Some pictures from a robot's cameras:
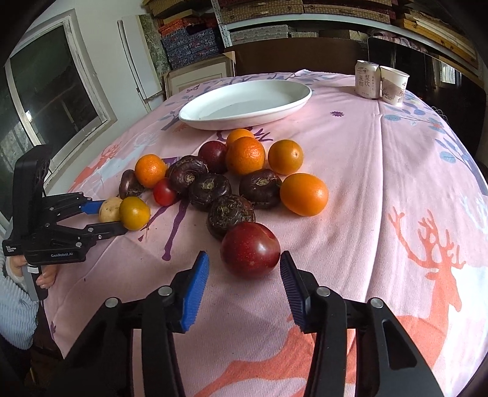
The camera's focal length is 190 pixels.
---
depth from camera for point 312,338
approx. 91 mm
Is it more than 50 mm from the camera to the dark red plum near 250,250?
yes
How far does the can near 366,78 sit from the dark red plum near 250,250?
approx. 441 mm
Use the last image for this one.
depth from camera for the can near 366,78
approx. 277 mm
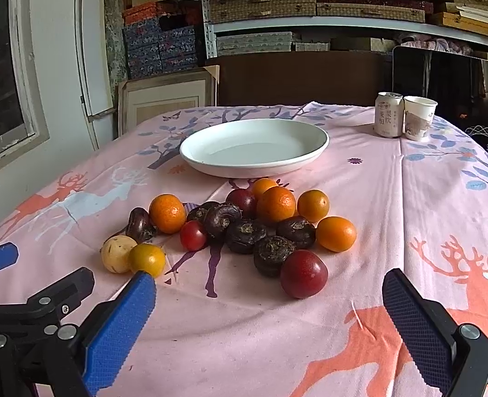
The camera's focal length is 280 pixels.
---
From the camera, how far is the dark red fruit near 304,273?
approx. 213 mm
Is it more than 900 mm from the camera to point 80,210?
no
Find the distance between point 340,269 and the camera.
approx. 249 mm
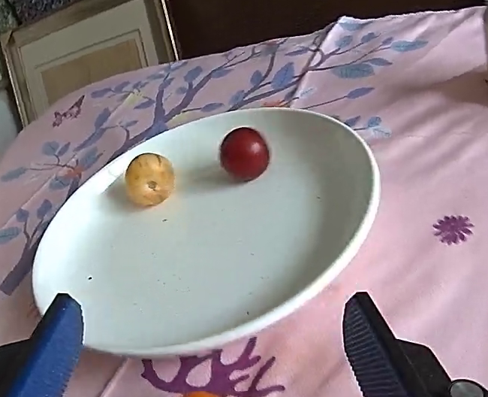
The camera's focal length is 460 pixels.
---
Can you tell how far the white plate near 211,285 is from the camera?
approx. 297 mm
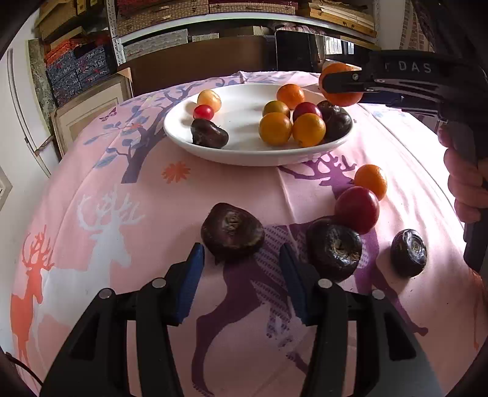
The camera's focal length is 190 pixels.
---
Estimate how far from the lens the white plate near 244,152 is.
approx. 148 mm
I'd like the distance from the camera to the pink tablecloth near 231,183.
approx. 179 mm
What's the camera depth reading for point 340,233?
approx. 115 mm
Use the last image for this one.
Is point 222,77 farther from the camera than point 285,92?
yes
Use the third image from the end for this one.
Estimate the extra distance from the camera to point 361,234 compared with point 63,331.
approx. 220 mm
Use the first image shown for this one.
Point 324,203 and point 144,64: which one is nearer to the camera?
point 324,203
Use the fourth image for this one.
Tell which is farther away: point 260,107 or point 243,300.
point 260,107
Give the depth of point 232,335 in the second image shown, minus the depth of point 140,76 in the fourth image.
-592 mm
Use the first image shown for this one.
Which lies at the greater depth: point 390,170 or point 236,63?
point 236,63
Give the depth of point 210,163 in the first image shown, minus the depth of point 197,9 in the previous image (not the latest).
-974 mm
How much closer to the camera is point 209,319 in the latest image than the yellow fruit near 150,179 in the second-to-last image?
271 mm
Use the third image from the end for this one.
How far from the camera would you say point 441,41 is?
approx. 985 mm
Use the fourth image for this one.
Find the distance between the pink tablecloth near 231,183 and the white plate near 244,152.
approx. 39 mm
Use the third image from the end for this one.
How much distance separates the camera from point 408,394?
approx. 129 mm
